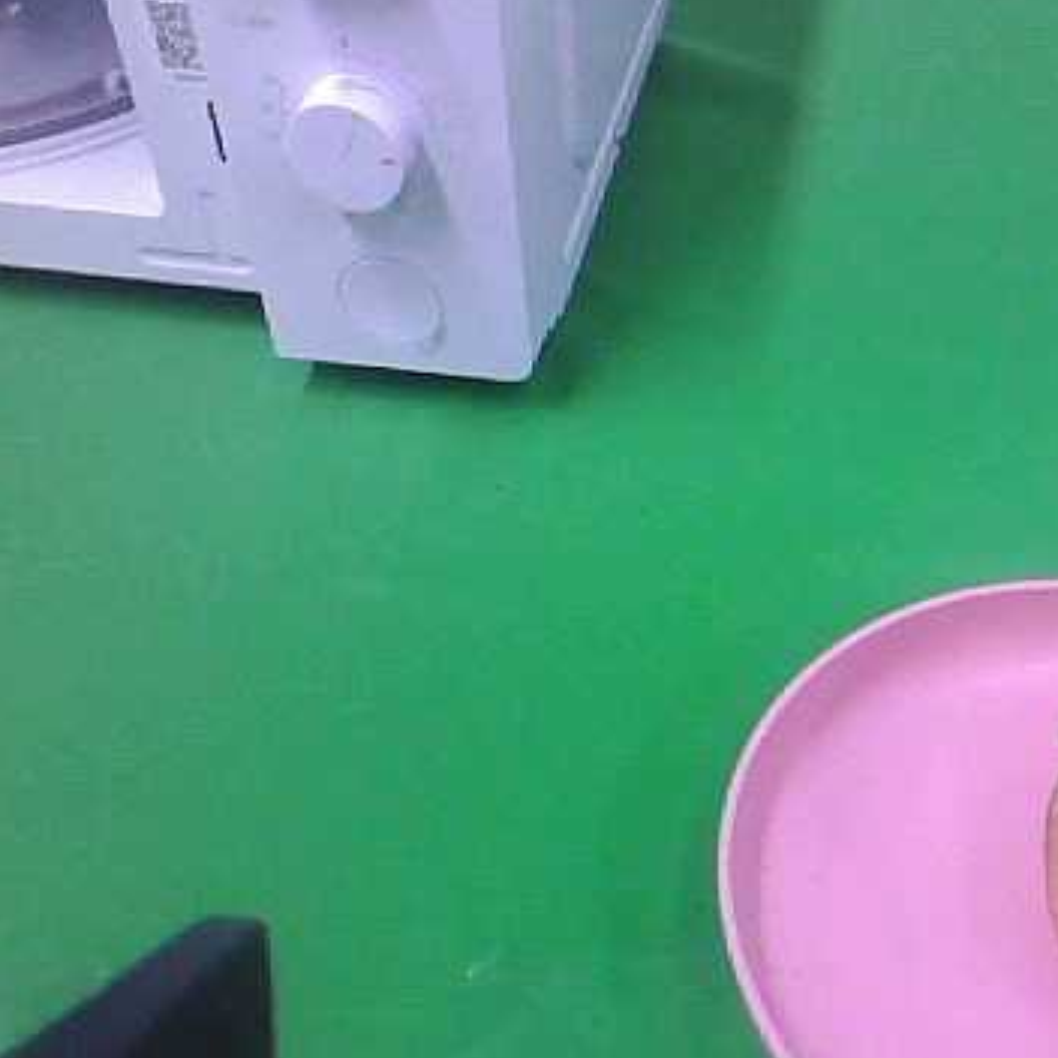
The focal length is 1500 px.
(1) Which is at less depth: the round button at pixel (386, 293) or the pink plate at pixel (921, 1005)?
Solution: the pink plate
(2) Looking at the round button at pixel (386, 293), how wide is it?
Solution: 34 mm
